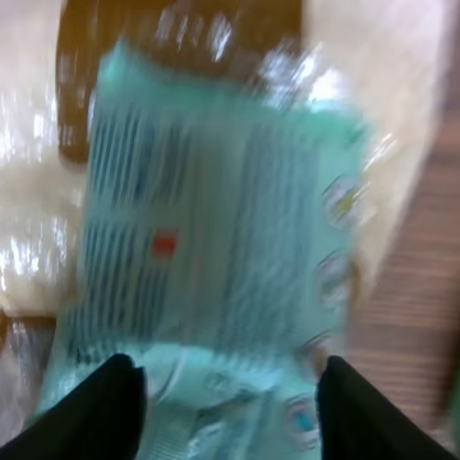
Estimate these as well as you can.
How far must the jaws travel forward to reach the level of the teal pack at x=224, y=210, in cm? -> 3.8
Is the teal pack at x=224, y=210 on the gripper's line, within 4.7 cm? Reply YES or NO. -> YES
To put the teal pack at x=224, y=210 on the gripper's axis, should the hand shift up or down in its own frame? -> up
